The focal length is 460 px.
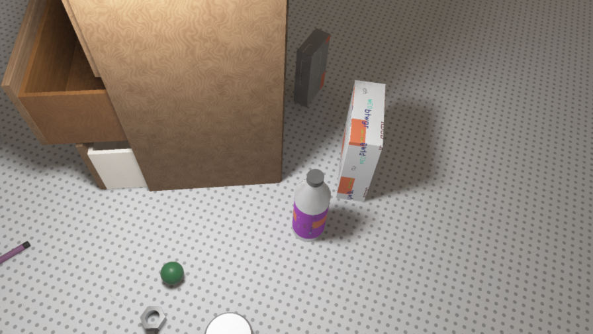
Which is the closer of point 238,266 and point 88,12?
point 88,12

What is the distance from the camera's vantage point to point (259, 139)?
2.863 feet

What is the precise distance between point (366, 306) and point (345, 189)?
236 millimetres

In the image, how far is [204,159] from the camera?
90.8 cm

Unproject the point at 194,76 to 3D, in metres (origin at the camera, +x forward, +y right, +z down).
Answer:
(0.721, -0.159, -0.141)

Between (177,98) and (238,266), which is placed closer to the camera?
(177,98)

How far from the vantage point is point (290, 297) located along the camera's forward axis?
0.872 m

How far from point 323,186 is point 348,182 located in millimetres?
137

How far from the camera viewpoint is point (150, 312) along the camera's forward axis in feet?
2.732

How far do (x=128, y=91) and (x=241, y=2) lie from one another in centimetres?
24.6

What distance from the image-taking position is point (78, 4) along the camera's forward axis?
59.4 centimetres

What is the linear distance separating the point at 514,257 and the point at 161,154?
28.83 inches

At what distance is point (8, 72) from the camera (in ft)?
2.360

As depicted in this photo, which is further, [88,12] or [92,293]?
[92,293]

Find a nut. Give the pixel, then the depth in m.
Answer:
[147, 315], 0.829 m

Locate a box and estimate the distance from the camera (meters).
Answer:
(361, 140), 0.830 meters

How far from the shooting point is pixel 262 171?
0.967 m

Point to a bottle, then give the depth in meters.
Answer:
(310, 207), 0.821 meters

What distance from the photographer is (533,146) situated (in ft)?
3.611

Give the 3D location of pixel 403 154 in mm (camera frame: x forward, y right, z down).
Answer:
(1069, 247, -28)
